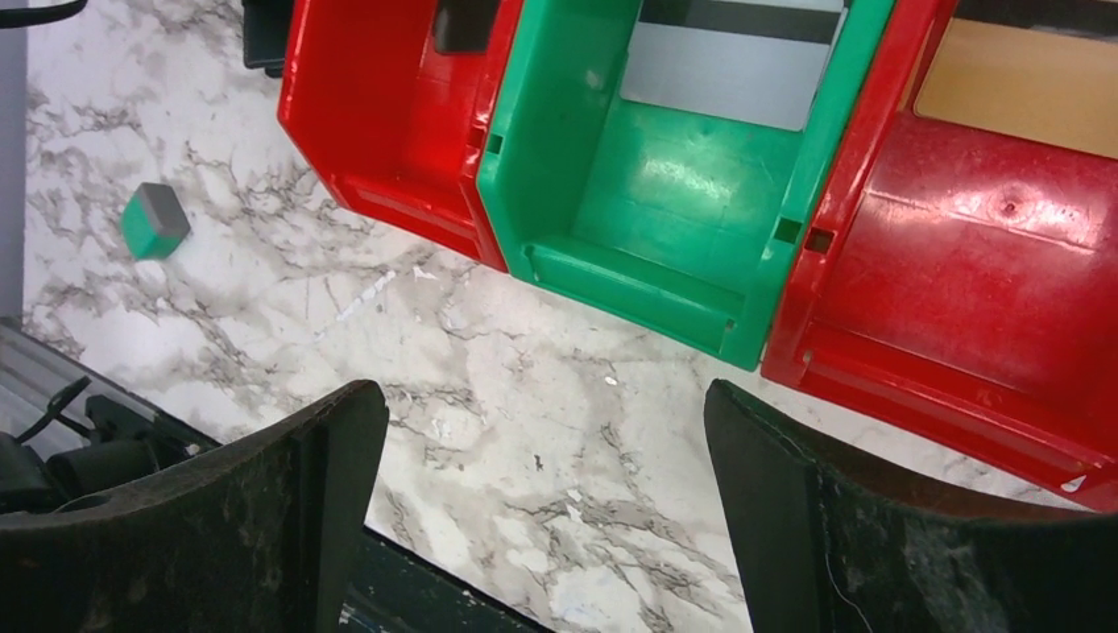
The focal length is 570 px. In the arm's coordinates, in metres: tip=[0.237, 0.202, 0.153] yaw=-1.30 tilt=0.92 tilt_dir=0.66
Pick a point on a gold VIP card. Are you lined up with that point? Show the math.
Gold VIP card: at (1022, 75)
Spot straight below the gripper: (684, 346)
Gap right in the image ≈ 0.127 m
Gap up in the image ≈ 0.102 m
Image right, in the arm's axes = (cos(yaw), sin(yaw)) = (cos(-1.30), sin(-1.30)) = (0.267, -0.964)
Image up, in the arm's axes = (-sin(yaw), cos(yaw)) = (0.964, 0.267)
Move = gap right × image right + gap up × image up = 0.127 × (0.267, -0.964) + 0.102 × (0.964, 0.267) = (0.132, -0.095) m
Goal = tip + move = (0.237, 0.202) + (0.132, -0.095) = (0.369, 0.107) m
Distance to move = √(0.132² + (-0.095)²) = 0.163 m
Lined up (within 0.02 m)? 0.163 ≥ 0.02, so no
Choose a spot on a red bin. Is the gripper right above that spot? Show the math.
Red bin: at (385, 99)
Spot straight below the gripper: (684, 346)
Gap right in the image ≈ -0.155 m
Gap up in the image ≈ 0.132 m
Image right, in the arm's axes = (cos(yaw), sin(yaw)) = (cos(-1.30), sin(-1.30)) = (0.267, -0.964)
Image up, in the arm's axes = (-sin(yaw), cos(yaw)) = (0.964, 0.267)
Move = gap right × image right + gap up × image up = -0.155 × (0.267, -0.964) + 0.132 × (0.964, 0.267) = (0.086, 0.185) m
Goal = tip + move = (0.237, 0.202) + (0.086, 0.185) = (0.323, 0.387) m
Distance to move = √(0.086² + 0.185²) = 0.204 m
Lined up (within 0.02 m)? 0.204 ≥ 0.02, so no
